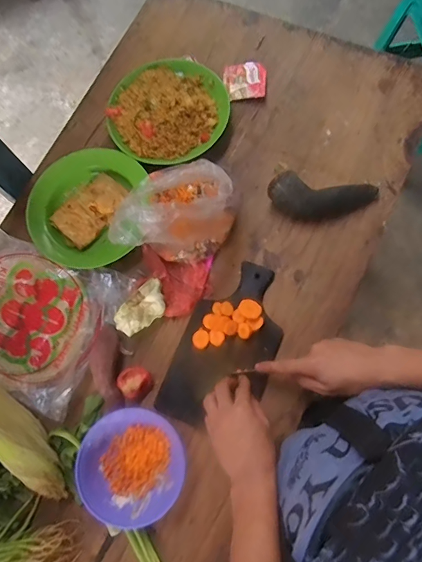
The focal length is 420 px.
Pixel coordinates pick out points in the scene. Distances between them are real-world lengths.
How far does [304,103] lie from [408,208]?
43.45 inches

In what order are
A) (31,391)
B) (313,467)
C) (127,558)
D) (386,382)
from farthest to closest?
(31,391) > (127,558) > (386,382) > (313,467)

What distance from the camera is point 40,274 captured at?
2.296 feet

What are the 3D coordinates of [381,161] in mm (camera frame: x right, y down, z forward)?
(306, -216, 750)

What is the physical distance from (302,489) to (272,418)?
7.22 inches

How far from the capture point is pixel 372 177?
2.400 ft

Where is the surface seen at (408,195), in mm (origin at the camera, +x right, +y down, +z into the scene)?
(810, -350, 1711)

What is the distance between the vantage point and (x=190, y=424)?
2.047 feet

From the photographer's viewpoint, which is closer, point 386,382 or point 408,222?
point 386,382

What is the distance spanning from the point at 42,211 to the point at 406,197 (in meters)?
1.481

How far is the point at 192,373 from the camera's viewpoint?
63.2 cm

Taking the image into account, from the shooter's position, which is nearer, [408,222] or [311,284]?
[311,284]

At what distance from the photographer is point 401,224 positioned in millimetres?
1690

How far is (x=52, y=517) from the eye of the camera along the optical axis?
627mm

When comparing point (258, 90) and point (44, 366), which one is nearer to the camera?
point (44, 366)

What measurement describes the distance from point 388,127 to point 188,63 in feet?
1.331

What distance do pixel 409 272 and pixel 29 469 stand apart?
4.956 ft

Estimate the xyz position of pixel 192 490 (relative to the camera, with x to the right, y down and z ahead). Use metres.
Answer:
(-0.027, 0.305, 0.607)

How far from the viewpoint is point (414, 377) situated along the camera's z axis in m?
0.484

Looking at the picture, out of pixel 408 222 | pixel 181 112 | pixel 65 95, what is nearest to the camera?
pixel 181 112

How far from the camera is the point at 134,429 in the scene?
626 millimetres

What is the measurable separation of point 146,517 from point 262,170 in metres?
0.588

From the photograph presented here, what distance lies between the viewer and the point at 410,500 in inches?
10.69
